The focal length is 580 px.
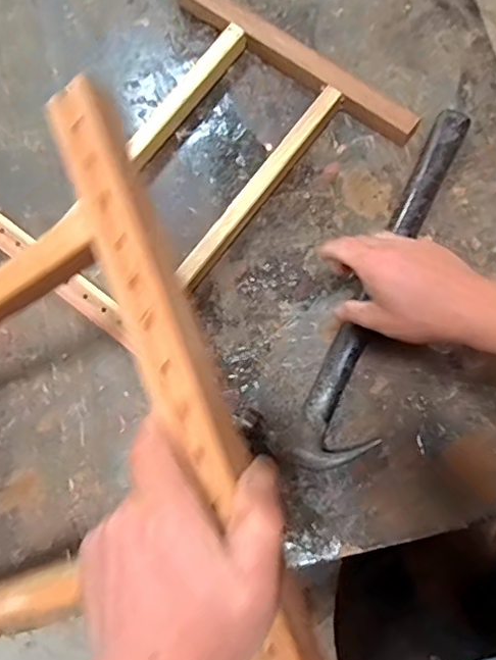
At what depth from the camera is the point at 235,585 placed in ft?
0.817

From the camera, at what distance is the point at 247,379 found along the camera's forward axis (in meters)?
0.603

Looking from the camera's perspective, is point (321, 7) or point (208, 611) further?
point (321, 7)

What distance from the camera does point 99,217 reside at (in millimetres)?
309

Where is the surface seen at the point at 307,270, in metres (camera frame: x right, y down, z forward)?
(0.065, -0.064, 0.618)

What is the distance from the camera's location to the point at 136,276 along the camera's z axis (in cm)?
29.8

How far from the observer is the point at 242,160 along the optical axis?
0.652 meters

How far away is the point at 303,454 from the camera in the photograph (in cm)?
56.1

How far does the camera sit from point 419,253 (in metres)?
0.451

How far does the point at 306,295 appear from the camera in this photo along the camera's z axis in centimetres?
61.4

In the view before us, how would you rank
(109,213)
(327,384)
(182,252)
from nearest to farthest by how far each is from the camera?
(109,213) → (327,384) → (182,252)

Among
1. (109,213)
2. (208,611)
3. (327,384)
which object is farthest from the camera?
(327,384)

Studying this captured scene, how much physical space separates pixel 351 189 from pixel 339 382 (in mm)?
217

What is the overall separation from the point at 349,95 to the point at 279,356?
0.963ft

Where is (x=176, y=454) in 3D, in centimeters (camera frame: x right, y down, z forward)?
(-3.4, 6.0, 28.1)

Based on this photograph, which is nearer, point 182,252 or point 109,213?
point 109,213

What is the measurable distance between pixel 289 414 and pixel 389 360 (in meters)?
0.120

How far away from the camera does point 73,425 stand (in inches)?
23.88

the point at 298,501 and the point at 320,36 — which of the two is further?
the point at 320,36

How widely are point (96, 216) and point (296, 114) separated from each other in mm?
412

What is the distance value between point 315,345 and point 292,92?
29.4 centimetres

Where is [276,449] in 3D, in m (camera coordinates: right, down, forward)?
(0.028, 0.116, 0.566)

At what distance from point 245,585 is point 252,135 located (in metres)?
0.527
